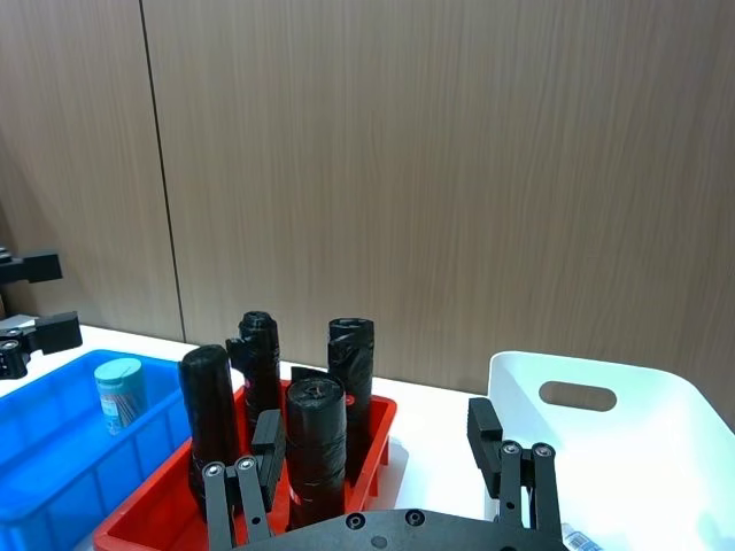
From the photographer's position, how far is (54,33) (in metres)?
0.637

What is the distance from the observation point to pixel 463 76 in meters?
0.495

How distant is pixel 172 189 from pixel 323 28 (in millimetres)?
316

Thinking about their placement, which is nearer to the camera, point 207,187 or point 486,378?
point 486,378

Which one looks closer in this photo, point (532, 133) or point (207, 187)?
point (532, 133)

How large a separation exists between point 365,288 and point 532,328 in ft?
0.720

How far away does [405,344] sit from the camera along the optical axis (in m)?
0.625

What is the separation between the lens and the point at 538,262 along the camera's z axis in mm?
530

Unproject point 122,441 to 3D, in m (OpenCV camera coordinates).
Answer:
(-0.224, 0.152, 0.414)

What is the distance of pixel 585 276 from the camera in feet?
1.691

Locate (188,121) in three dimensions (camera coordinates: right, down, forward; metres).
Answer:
(-0.244, -0.215, 0.622)

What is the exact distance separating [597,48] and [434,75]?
16.4 centimetres

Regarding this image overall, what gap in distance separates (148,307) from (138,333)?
0.063 m

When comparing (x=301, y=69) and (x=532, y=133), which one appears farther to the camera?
(x=301, y=69)

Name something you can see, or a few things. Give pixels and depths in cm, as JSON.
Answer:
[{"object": "blue box", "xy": [46, 460], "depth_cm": 48.4}]

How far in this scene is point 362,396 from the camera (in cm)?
44.3

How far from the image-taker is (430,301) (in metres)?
0.592

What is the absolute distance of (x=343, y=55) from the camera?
1.749 feet
